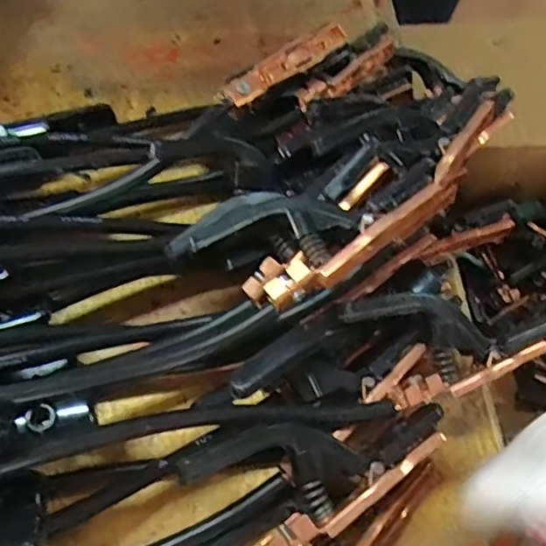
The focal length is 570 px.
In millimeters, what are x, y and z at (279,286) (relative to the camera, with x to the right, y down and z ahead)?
(3, 6, 251)

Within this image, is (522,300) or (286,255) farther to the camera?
(522,300)

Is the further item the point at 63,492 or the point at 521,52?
the point at 521,52

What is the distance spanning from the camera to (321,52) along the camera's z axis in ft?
1.17

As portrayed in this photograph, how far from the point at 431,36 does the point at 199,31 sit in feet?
1.00

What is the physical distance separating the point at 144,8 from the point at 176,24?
1.24 inches

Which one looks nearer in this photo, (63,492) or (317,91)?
(63,492)

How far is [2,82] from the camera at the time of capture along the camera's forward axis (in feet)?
1.35

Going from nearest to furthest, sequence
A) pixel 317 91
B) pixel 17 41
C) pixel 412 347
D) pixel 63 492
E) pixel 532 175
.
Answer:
1. pixel 63 492
2. pixel 412 347
3. pixel 317 91
4. pixel 17 41
5. pixel 532 175

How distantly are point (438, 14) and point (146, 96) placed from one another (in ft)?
3.38

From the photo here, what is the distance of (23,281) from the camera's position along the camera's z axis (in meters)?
0.30

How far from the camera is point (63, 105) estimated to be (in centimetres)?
40.4

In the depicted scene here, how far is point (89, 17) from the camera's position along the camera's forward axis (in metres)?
0.45

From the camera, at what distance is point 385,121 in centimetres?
32.1

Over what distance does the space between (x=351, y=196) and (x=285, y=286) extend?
0.06 metres

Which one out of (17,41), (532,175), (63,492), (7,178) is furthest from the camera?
(532,175)

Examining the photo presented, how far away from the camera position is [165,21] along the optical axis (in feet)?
1.48

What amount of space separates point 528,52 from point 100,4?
44.5 centimetres

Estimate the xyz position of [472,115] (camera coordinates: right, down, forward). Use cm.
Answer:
(10.6, -8.4, 30.2)

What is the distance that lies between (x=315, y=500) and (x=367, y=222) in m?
0.12

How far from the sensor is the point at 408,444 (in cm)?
25.3

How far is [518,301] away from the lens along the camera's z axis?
0.65m

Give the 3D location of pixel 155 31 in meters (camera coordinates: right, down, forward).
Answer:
(-0.091, -0.187, 0.444)
